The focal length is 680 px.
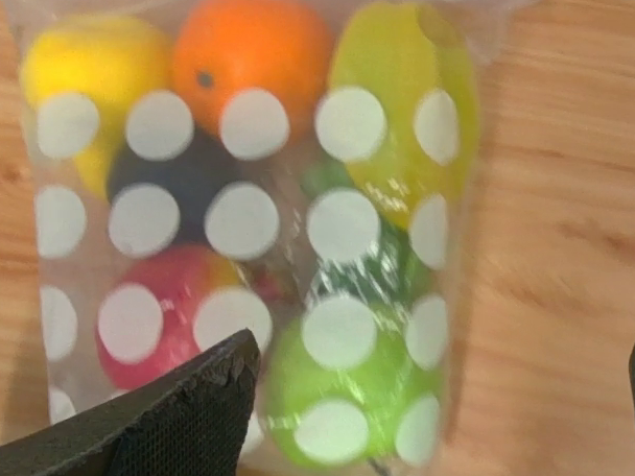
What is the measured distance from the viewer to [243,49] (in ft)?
0.999

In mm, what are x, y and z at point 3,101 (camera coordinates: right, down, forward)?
(-170, -75, 417)

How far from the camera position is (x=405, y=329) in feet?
0.910

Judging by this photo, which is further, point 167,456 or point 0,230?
point 0,230

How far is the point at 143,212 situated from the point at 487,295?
16.8 cm

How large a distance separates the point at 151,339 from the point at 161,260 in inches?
1.29

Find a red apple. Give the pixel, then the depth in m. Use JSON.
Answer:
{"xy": [154, 322], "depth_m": 0.292}

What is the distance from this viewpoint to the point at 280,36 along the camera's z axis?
30.4cm

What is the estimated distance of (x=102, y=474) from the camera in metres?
0.088

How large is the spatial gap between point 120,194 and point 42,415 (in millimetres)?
153

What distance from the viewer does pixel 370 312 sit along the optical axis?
27.5 centimetres

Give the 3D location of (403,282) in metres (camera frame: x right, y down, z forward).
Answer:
(0.036, 0.018, 0.278)

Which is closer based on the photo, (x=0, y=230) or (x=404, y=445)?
(x=404, y=445)

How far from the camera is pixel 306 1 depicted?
1.051ft

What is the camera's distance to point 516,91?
0.351 meters

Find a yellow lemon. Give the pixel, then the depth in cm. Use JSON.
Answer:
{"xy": [92, 56], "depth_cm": 32.4}

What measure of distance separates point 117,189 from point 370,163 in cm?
10.9

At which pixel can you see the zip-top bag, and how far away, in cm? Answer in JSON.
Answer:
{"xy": [256, 212], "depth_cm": 29.0}

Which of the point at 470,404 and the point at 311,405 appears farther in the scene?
the point at 470,404

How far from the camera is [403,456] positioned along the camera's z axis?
277 millimetres
